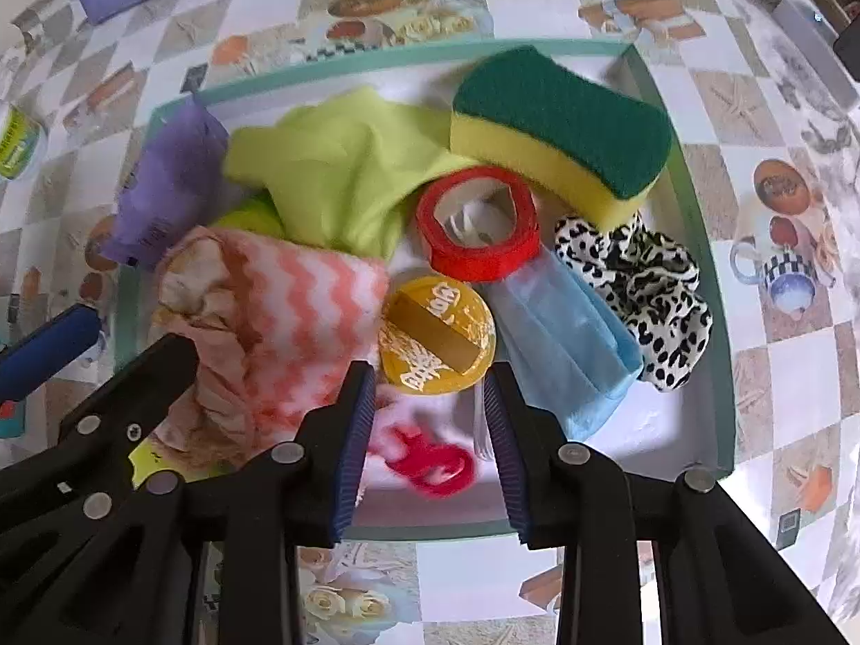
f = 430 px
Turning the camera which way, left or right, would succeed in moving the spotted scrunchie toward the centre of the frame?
Right

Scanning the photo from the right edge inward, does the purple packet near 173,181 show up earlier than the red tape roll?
No

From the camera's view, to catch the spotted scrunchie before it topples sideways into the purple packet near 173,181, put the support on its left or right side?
Left

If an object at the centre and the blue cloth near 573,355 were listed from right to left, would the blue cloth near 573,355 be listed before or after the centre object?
Before

